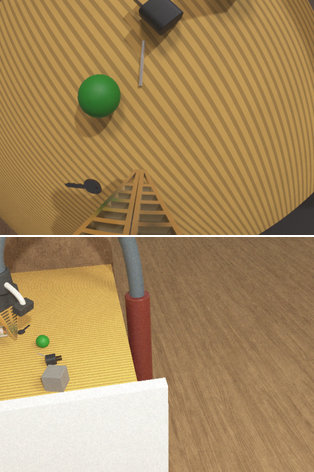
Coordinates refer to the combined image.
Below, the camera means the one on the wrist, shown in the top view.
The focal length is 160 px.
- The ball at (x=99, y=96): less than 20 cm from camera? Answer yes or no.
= Yes
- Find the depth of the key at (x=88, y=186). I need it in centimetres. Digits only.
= 18
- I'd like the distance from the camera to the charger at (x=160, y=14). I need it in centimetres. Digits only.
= 11
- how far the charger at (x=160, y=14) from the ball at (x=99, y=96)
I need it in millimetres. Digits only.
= 80
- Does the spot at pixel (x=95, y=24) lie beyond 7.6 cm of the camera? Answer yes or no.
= Yes
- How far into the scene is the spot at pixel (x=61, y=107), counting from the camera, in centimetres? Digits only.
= 15
